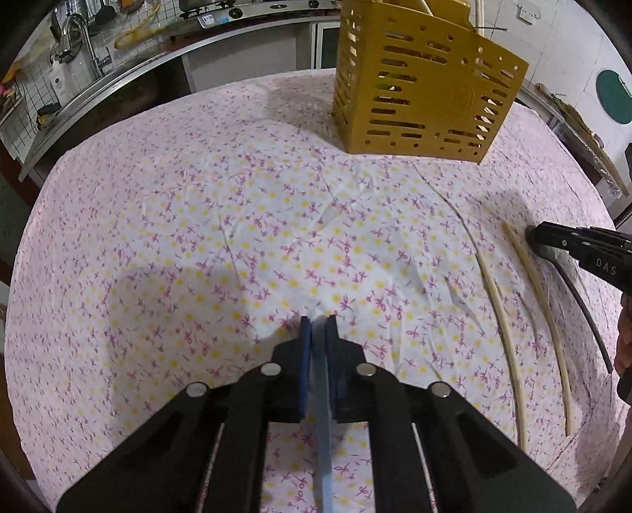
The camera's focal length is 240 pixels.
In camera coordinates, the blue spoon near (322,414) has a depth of 4.1 inches.
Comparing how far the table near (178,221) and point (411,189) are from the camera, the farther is point (411,189).
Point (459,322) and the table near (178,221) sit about 7.8 inches from each other.
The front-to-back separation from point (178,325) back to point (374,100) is 1.0 inches.
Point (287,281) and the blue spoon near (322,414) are 3.0 inches apart.
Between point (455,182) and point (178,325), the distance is 9.2 inches.
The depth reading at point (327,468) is 3.6 inches.
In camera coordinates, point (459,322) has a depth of 5.0 inches.
